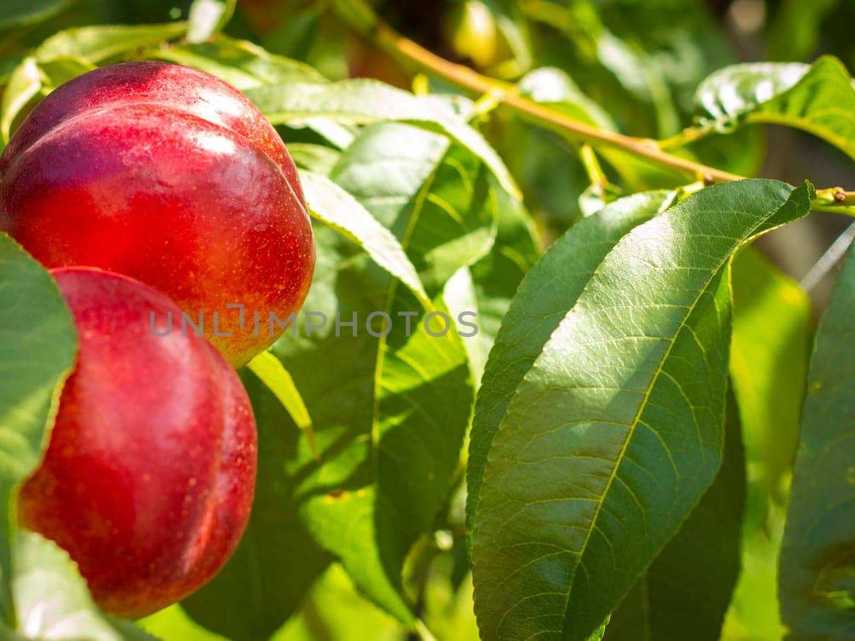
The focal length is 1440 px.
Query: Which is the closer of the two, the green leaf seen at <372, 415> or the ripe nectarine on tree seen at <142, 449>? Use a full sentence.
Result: From the camera's viewpoint, the closer of the green leaf seen at <372, 415> and the ripe nectarine on tree seen at <142, 449> is the ripe nectarine on tree.
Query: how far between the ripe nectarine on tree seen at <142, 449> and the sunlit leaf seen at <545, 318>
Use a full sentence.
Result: The segment joining the ripe nectarine on tree seen at <142, 449> and the sunlit leaf seen at <545, 318> has a length of 10.5 cm.
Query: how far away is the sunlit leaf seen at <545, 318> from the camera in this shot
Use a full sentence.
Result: The range from the camera to the sunlit leaf seen at <545, 318> is 31.2 cm.
